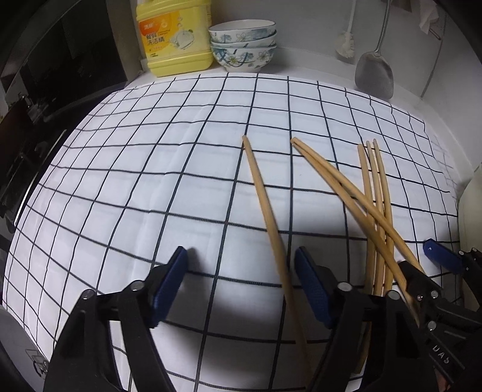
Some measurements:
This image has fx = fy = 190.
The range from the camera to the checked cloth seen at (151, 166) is 16.4 cm.
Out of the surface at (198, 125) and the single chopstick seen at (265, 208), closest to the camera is the single chopstick seen at (265, 208).
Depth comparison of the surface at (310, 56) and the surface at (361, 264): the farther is the surface at (310, 56).
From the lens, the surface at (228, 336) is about 9.3 cm away.
